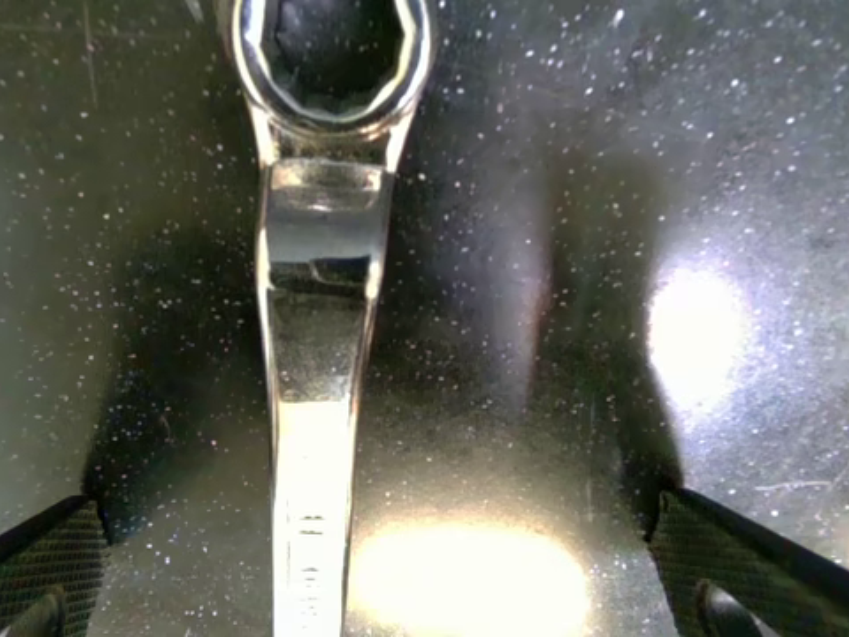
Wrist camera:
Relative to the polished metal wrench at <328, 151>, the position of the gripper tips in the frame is lower.
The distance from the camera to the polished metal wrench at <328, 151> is 2.7 in.
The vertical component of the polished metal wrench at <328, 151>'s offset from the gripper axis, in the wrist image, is 2.5 in up.
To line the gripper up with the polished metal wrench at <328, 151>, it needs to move 0.2 in to the left.
